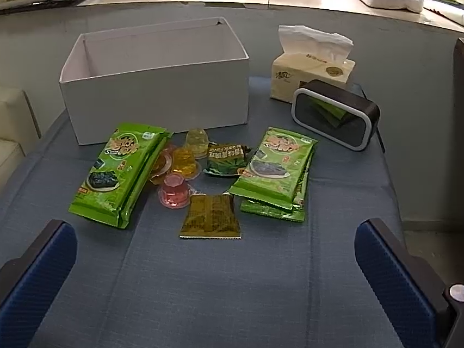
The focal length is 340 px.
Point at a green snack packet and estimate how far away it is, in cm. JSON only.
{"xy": [271, 176], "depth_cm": 41.6}
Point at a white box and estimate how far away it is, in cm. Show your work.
Location: (180, 75)
Opposite edges: (61, 92), (248, 67)
Span in the image = √((248 − 61)² + (92 − 67)²) = 189 px
True span ≈ 28.3 cm
Distance = focal length × true span / span in the image = 340 × 28.3 / 189 = 50.9 cm
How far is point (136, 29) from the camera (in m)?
0.627
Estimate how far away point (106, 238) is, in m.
0.381
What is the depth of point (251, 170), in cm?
42.4
